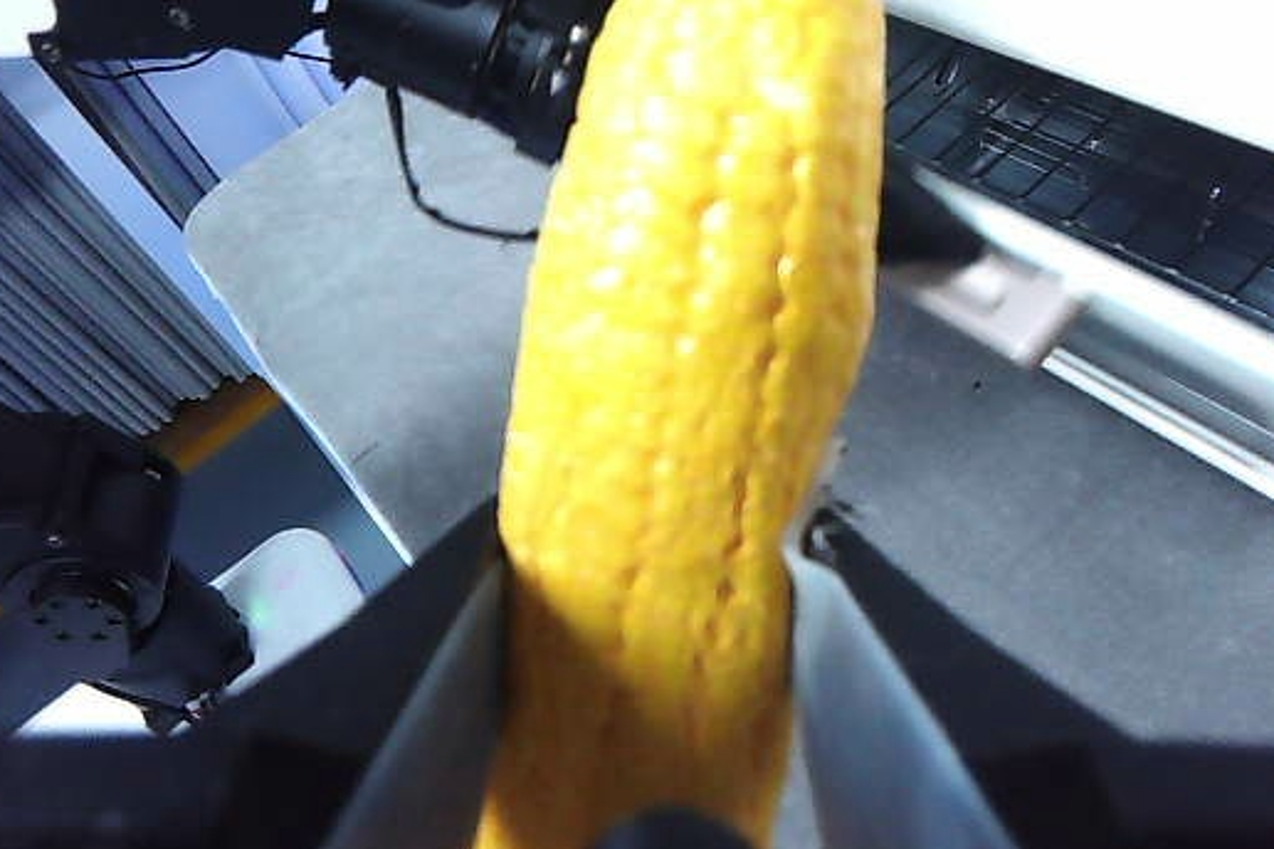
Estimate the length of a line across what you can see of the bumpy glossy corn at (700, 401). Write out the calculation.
True size: about 3.3 cm
Opposite edges: (517, 375), (837, 422)
Apparent size = sqrt((837 - 517)^2 + (422 - 375)^2) = 323 px
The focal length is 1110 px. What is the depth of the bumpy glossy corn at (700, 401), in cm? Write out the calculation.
Distance from the camera = focal length * true size / apparent size = 1110 * 3.3 / 323 = 11.3 cm
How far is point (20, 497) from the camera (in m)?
0.435
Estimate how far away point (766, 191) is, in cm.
10.5
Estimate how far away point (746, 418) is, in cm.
10.7
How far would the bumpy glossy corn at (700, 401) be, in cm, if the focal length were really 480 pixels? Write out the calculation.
Distance from the camera = focal length * true size / apparent size = 480 * 3.3 / 323 = 4.9 cm
